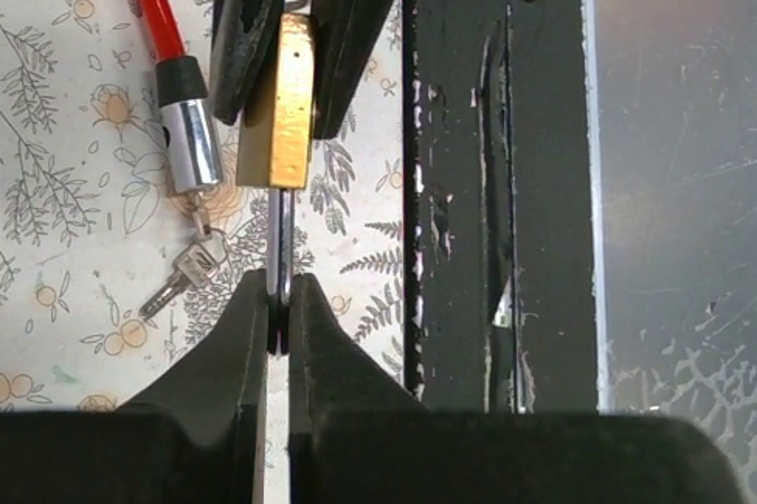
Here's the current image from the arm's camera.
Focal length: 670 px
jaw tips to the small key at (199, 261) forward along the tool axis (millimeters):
98
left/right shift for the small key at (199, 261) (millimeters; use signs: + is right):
-41
